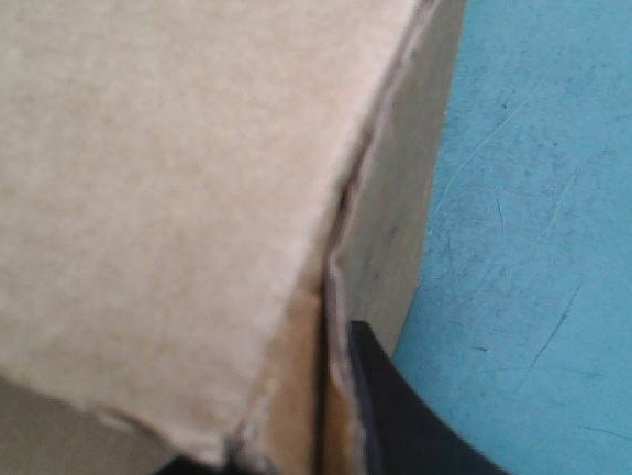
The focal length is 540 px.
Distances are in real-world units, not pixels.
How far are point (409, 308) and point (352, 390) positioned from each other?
15.7 centimetres

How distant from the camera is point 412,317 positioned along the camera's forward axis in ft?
0.800

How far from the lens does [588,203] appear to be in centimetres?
24.8

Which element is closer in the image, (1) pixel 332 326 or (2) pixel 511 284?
(1) pixel 332 326

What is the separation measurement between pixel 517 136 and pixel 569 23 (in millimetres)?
71

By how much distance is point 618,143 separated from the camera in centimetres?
25.4

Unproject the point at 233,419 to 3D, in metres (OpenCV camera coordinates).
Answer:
(-0.012, 0.026, 0.078)

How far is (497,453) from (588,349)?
0.058 meters

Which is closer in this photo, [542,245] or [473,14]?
[542,245]

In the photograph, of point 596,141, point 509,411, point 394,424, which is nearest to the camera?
point 394,424

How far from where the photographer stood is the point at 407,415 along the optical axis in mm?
83

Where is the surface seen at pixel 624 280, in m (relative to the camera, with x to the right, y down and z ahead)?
(0.132, 0.018, 0.235)

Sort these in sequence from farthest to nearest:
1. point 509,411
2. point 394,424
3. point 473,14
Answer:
point 473,14, point 509,411, point 394,424

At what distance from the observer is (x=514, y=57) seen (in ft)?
0.908

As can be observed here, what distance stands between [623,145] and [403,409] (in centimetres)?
22.4

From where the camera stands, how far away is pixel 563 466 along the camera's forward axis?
0.217 meters

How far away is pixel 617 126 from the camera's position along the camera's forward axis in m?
0.257

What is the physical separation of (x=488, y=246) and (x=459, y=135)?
0.058 metres

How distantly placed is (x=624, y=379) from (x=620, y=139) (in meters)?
0.110

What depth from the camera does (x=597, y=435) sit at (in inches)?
8.62

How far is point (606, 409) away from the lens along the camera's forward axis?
221mm

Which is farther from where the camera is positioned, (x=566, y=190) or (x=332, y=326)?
(x=566, y=190)

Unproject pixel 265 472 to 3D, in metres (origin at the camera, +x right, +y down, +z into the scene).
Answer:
(-0.006, 0.028, 0.067)
